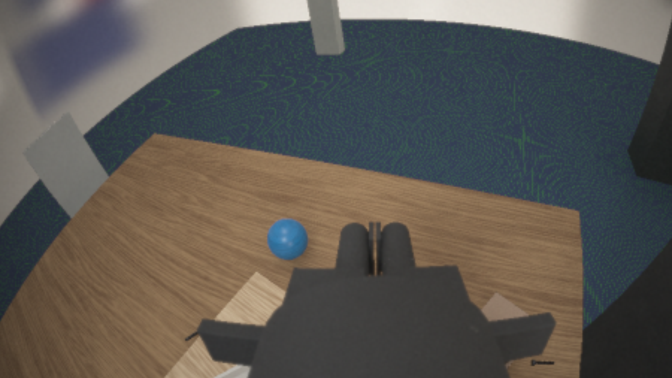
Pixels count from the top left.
the spot at pixel (118, 320)-the spot at pixel (87, 190) closer to camera:
the spot at pixel (118, 320)
farther item, the spot at pixel (329, 239) vs the spot at pixel (230, 156):
the spot at pixel (230, 156)
distance between the ball at (287, 239) and the spot at pixel (329, 239):
0.073 m
camera-nearest of the spot at pixel (360, 135) and the ball at (287, 239):
the ball at (287, 239)
d(the spot at pixel (230, 156), the spot at pixel (607, 120)):
2.557 m
spatial distance the spot at pixel (87, 190) to the spot at pixel (118, 320):
1.253 m
